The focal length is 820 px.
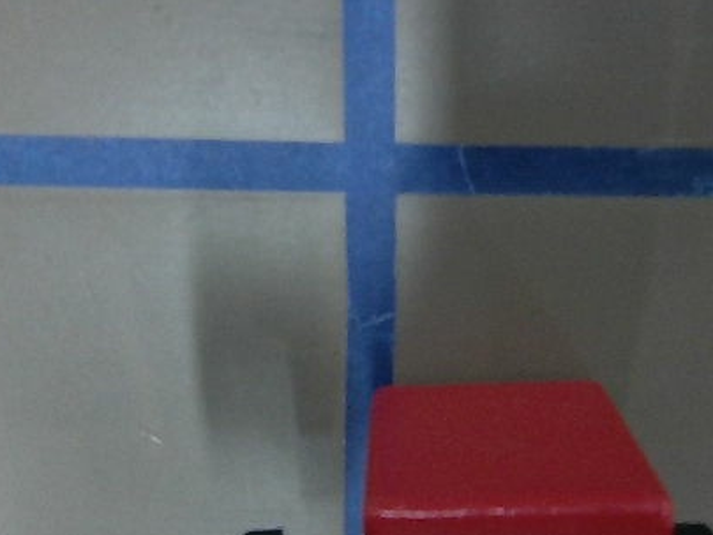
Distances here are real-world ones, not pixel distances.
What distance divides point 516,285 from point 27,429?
0.112 meters

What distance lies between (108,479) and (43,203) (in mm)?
63

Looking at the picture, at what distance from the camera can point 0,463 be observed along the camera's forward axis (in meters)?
0.188

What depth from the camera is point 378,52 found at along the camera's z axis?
6.36 inches

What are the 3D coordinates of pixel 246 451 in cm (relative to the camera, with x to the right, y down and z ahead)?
(-2.5, 4.1, 18.5)

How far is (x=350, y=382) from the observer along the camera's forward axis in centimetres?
18.0

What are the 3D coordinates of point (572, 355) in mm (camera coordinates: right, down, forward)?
(47, 19, 176)

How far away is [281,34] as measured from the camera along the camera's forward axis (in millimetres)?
161

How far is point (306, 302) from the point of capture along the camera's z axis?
0.176 metres

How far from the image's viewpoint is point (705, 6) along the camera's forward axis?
0.157 meters

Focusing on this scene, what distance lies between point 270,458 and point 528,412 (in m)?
0.061

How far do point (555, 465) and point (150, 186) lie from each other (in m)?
0.097

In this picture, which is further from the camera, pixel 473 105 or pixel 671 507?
pixel 473 105

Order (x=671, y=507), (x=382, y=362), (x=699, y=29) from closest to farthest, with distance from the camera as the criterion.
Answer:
(x=671, y=507)
(x=699, y=29)
(x=382, y=362)

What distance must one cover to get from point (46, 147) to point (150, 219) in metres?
0.025

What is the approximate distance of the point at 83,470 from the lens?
0.188 m

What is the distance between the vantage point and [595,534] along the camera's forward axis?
0.417ft

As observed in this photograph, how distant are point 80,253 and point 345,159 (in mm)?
59

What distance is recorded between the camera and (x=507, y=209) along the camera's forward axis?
0.169 meters

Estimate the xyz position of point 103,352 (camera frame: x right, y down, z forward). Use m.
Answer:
(-0.054, 0.018, 0.180)

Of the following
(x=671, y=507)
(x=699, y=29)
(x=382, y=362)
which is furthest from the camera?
(x=382, y=362)

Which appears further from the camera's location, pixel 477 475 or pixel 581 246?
pixel 581 246

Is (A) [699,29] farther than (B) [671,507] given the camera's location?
Yes
